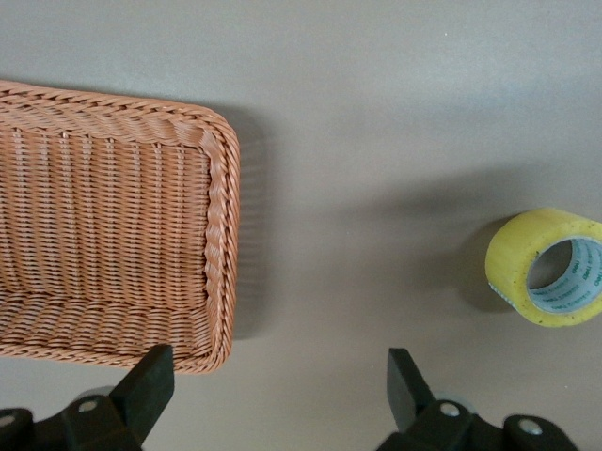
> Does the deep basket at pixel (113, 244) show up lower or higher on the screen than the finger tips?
Higher
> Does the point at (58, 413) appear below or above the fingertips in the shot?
Below
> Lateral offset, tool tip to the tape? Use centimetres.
27.6 cm right
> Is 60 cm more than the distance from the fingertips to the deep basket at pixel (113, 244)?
Yes
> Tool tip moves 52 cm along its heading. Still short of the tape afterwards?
No
